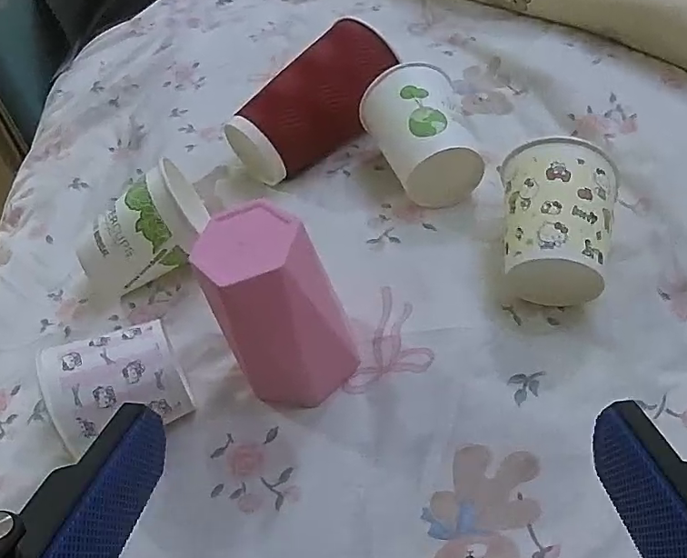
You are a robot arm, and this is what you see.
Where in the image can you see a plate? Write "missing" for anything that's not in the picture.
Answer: missing
Locate the pink hexagonal cup with one point. Write "missing" for anything that's not in the picture.
Answer: (277,306)
Could you estimate how much farther pixel (107,76) is from the camera than pixel (266,295)? Report lengths in cm. A rough figure will do.
Answer: 35
Pixel (367,95) closer than 50cm to the lens? True or false?
Answer: true
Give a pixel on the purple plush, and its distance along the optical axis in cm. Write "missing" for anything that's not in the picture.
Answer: missing
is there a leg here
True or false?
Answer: false
is there a pink-print paper cup here
True or false?
Answer: true
